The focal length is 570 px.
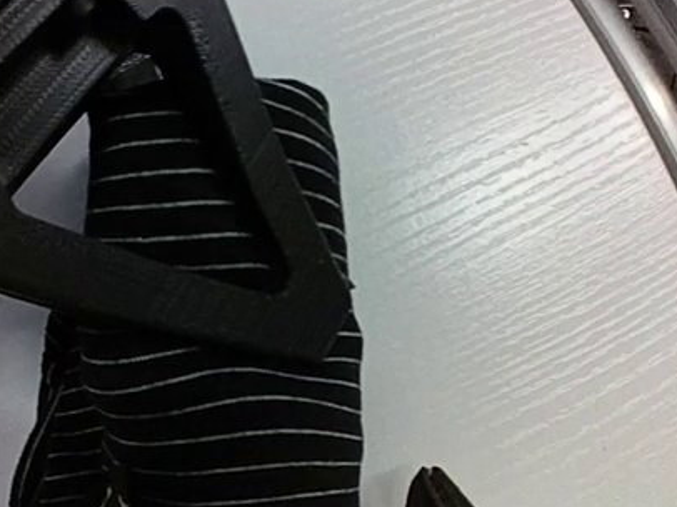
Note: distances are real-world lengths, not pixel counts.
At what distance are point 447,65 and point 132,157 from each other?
0.083m

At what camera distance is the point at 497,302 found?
0.419ft

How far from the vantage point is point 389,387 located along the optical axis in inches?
5.04

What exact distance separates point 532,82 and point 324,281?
0.252 ft

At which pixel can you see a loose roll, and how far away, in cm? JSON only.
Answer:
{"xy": [230, 462], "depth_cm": 8.9}

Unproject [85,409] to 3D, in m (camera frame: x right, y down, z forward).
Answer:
(-0.052, 0.033, 0.108)

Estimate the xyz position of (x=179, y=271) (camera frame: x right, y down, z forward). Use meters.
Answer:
(-0.024, 0.003, 0.084)

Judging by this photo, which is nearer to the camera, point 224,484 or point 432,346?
point 224,484

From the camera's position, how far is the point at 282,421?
0.094 metres

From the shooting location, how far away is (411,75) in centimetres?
13.6

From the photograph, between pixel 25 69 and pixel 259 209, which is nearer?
pixel 25 69

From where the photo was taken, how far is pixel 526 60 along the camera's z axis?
0.133 metres

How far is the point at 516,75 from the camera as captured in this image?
0.437ft

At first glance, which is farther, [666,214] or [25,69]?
[666,214]

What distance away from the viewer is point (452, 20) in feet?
0.448

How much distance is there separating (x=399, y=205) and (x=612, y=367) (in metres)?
0.065

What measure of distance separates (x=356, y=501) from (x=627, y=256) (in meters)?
0.083

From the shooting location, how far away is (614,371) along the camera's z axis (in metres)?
0.123
